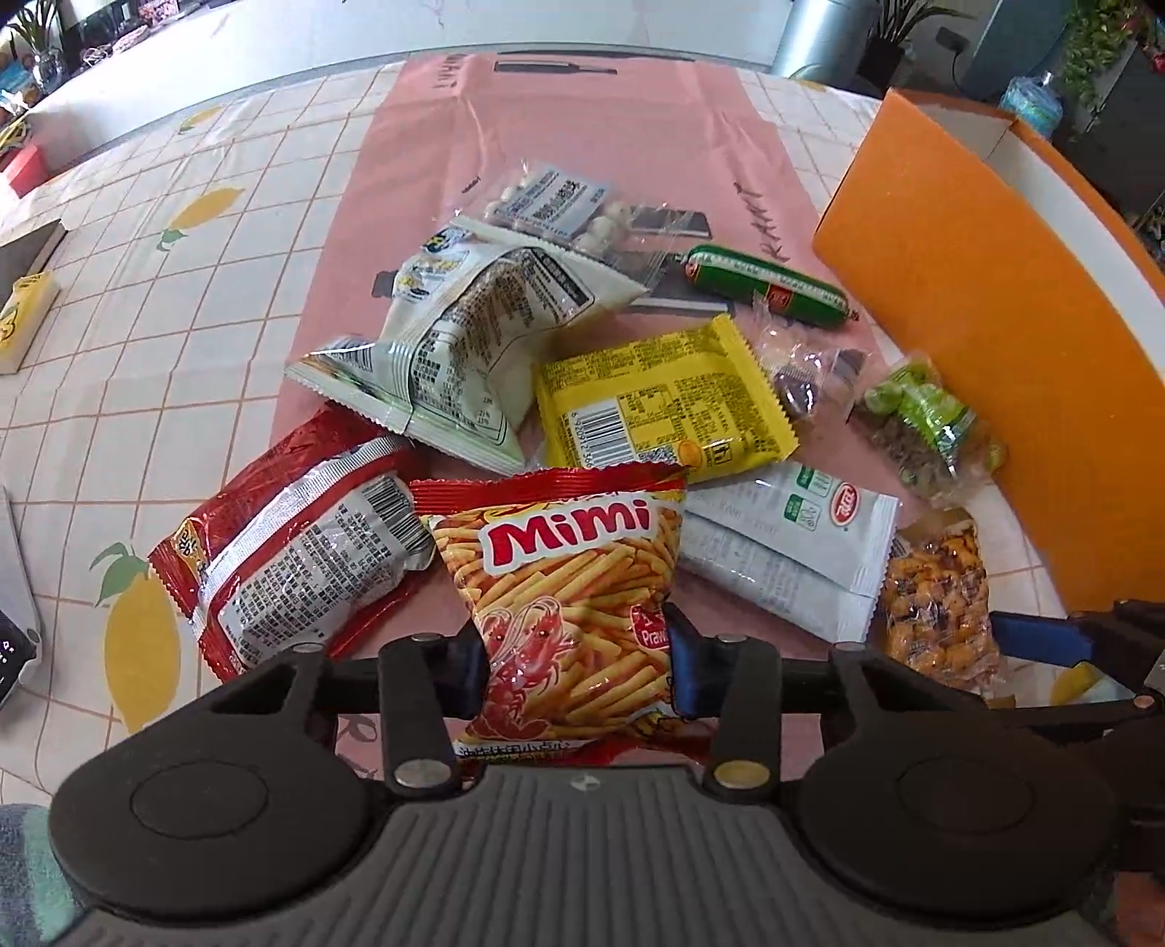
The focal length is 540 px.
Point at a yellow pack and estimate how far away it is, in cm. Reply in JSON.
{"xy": [654, 401], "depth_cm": 18.7}
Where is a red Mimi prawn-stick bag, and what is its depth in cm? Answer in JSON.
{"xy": [568, 583], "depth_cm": 12.6}
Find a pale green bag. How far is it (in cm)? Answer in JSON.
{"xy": [467, 343], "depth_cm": 17.1}
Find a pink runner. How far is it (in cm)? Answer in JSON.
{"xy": [583, 116], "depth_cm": 31.0}
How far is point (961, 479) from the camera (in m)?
0.191
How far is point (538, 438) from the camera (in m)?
0.193
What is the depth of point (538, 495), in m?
0.140
